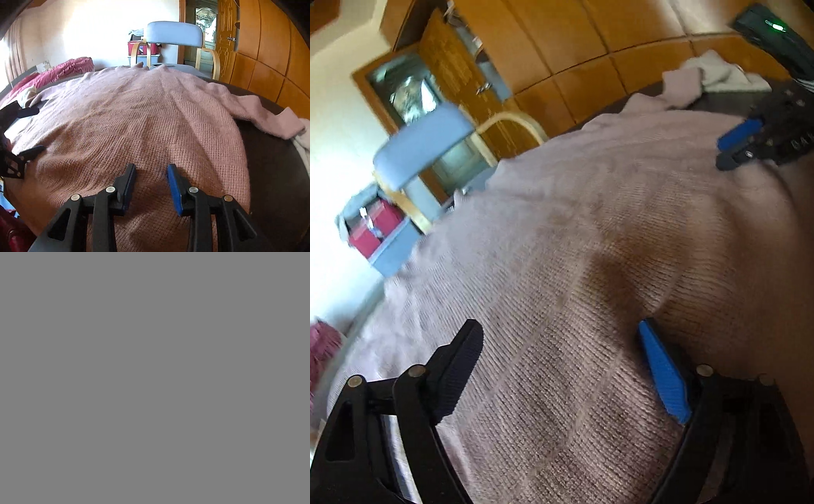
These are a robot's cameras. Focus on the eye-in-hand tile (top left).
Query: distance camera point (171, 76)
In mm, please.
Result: around 337 mm
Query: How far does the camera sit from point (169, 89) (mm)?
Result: around 262 mm
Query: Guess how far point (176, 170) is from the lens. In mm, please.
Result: around 104 mm
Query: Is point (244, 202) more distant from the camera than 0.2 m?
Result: no
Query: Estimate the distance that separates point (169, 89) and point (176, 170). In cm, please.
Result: around 21.1 cm
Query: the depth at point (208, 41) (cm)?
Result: around 201.4 cm
